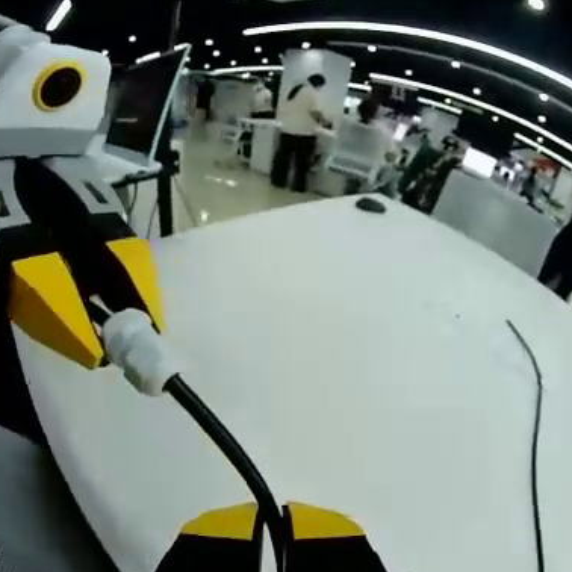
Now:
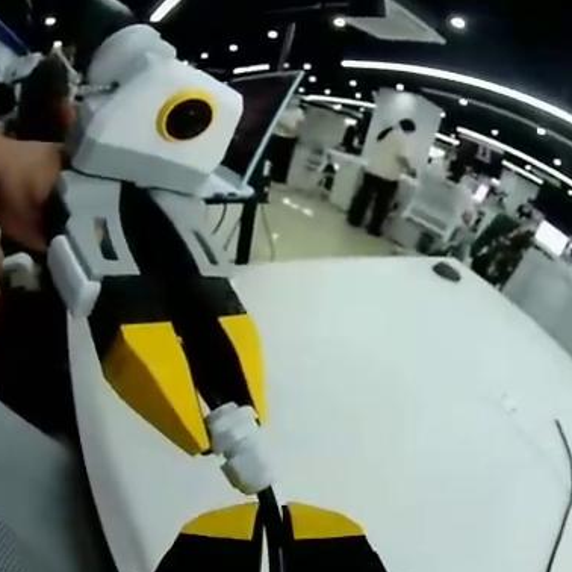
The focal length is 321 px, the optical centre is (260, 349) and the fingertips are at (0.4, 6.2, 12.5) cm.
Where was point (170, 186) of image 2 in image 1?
[58, 152]
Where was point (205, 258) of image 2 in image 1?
[94, 199]
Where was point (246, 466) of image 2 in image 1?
[139, 358]
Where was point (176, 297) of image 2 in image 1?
[65, 234]
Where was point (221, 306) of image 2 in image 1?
[110, 234]
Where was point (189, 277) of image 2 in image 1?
[79, 217]
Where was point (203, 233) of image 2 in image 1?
[93, 183]
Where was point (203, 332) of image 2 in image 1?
[92, 257]
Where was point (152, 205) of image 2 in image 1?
[44, 170]
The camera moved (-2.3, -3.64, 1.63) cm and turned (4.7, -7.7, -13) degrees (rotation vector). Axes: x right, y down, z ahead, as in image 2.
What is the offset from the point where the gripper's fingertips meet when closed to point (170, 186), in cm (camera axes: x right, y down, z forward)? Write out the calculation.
Same point in image 1: (58, 152)
Lens distortion: too large to triangulate
Depth by eye ≈ 14.5 cm
Right of the camera ≈ -4.6 cm
Down from the camera ≈ -8.3 cm
Offset = (right, down, depth) - fingertips = (-4.6, -8.3, 14.5) - (0.4, 6.2, 12.5) = (-5.0, -14.5, 2.0) cm
Is that point where the fingertips would close? no
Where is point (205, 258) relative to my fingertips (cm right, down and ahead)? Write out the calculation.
Same point in image 1: (94, 199)
Lens distortion: too large to triangulate
Depth by eye ≈ 14.3 cm
Right of the camera ≈ -2.6 cm
Down from the camera ≈ -4.2 cm
Offset = (right, down, depth) - fingertips = (-2.6, -4.2, 14.3) - (0.4, 6.2, 12.5) = (-3.0, -10.4, 1.8) cm
Is that point where the fingertips would close? no
